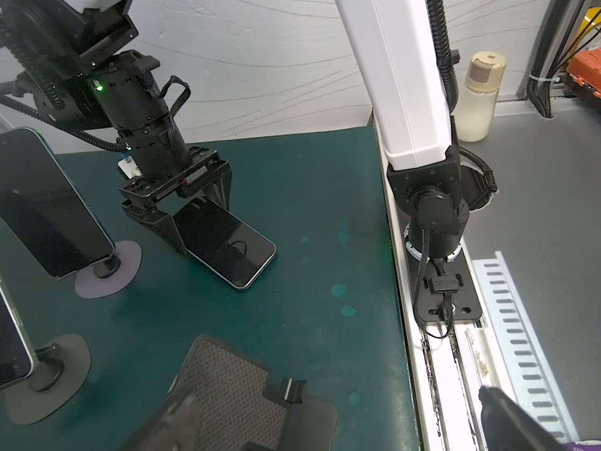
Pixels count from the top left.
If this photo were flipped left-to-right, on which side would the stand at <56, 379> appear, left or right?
right

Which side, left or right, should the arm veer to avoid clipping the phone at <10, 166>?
right

